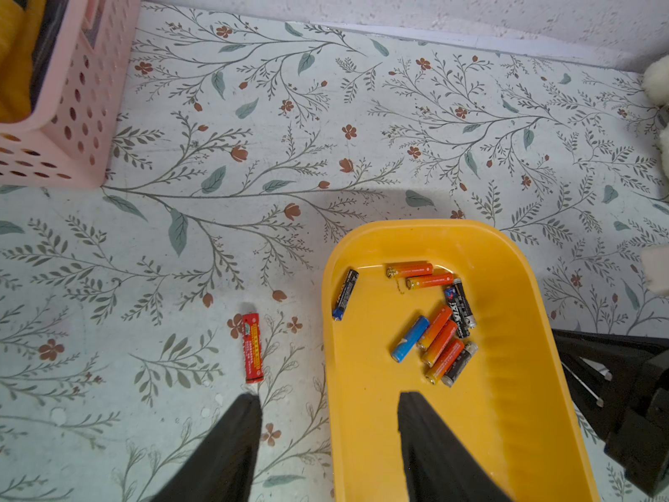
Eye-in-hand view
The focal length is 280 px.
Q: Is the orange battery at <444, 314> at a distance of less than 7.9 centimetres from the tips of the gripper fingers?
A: nope
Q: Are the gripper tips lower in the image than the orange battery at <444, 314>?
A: Yep.
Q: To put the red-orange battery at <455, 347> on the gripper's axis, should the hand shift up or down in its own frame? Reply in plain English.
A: It's down.
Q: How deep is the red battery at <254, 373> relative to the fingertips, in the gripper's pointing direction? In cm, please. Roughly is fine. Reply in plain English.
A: The red battery at <254, 373> is 8 centimetres ahead.
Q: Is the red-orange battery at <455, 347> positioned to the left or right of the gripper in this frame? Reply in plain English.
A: It's right for the red-orange battery at <455, 347>.
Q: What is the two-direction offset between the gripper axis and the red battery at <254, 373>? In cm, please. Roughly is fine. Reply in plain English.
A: You'd move 6 centimetres to the left and 8 centimetres down.
